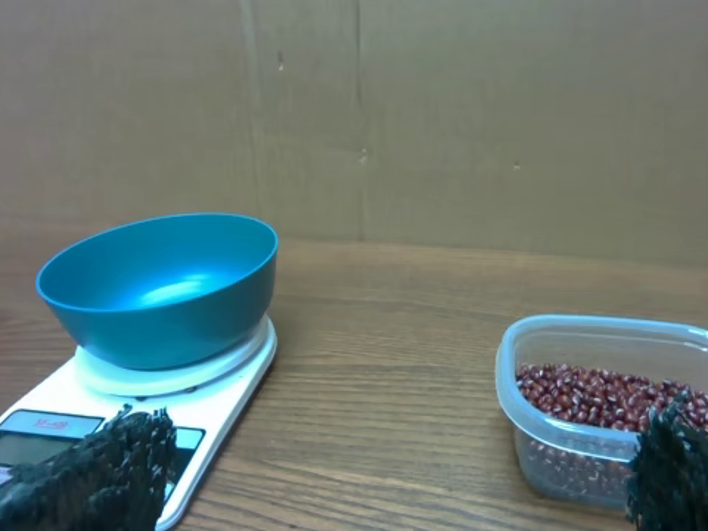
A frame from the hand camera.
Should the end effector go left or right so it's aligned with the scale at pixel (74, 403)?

Left

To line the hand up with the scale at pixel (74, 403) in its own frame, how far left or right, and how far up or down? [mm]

Left by 234 mm and down by 154 mm

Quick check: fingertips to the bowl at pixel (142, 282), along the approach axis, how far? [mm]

300 mm

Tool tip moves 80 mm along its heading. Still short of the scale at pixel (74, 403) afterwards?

Yes

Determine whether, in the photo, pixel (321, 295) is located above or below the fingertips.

Above

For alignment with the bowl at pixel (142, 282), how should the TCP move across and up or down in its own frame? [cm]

Left by 23.6 cm and down by 11.8 cm

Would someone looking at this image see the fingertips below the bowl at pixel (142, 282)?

Yes

